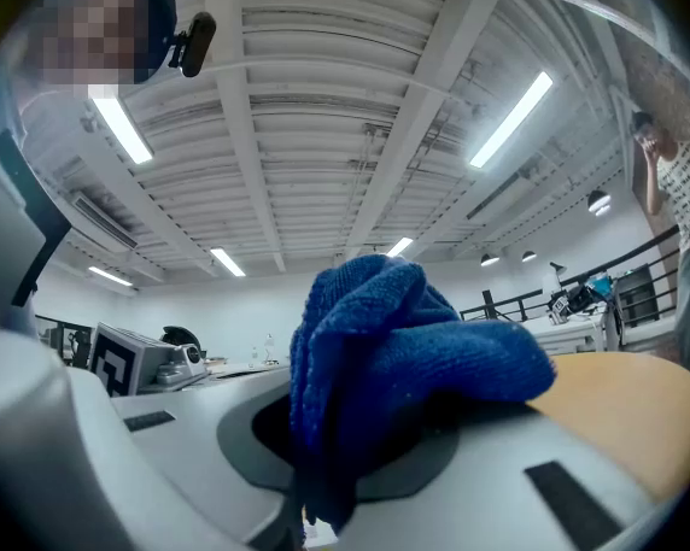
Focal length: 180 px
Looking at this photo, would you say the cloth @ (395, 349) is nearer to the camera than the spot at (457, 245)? Yes
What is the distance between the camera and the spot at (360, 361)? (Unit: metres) 0.066 metres
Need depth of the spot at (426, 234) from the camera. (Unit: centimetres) 382.8 centimetres
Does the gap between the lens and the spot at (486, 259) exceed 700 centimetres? No
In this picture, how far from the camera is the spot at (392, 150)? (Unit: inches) 66.5 inches
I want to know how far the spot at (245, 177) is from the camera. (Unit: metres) 1.669 metres
